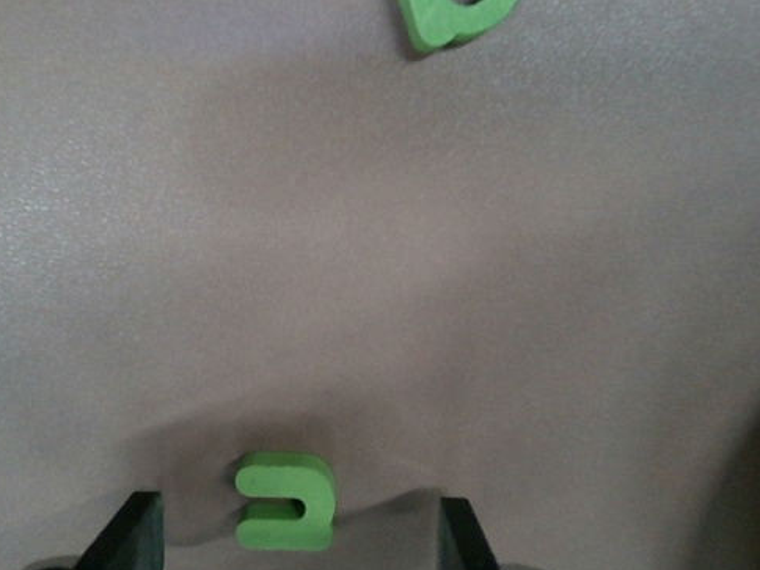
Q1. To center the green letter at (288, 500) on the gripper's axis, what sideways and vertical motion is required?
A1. 0.2 cm to the left, 1.4 cm up

